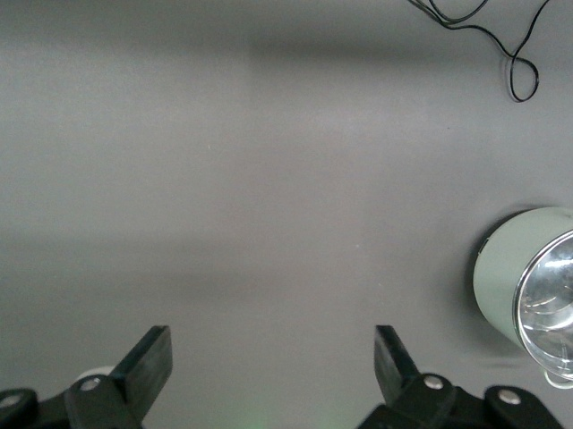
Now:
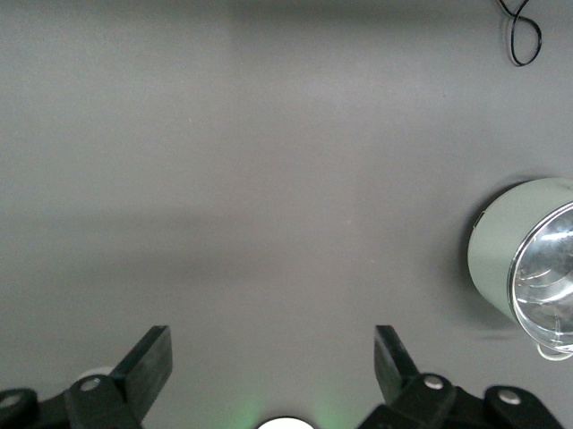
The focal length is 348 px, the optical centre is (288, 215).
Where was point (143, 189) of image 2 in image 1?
[161, 211]
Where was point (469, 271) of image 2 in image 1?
[475, 297]
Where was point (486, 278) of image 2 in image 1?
[492, 303]
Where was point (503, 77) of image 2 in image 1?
[504, 112]
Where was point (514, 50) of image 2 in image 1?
[513, 87]
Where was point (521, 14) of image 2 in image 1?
[519, 55]
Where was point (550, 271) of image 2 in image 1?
[555, 298]
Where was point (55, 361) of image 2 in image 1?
[65, 378]
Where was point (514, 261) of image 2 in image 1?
[518, 286]
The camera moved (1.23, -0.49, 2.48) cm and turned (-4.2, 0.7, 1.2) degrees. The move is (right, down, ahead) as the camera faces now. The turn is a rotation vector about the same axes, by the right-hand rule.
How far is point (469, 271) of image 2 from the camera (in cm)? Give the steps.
In image 1: (475, 297)
Lens distortion: small
With the camera's turn undone = (475, 297) rotated by (4.2, -0.7, -1.2) degrees = (468, 266)
Disparity in y = 266 - 271 = -5 px, too small to triangulate
Depth ≈ 63.7 cm
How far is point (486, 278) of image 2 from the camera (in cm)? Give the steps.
In image 1: (492, 303)
Lens distortion: small
With the camera's turn undone = (492, 303) rotated by (4.2, -0.7, -1.2) degrees = (485, 272)
Disparity in y = 272 - 278 = -6 px, too small to triangulate
Depth ≈ 56.4 cm
